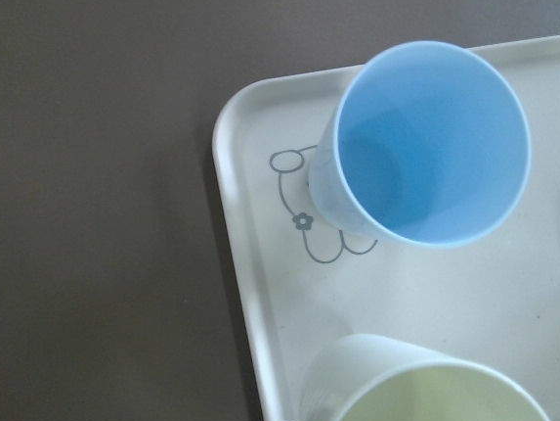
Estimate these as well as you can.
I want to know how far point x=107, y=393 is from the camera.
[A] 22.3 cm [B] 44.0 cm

A

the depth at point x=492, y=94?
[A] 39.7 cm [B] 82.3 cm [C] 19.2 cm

C

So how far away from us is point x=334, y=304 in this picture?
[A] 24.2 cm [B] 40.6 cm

A

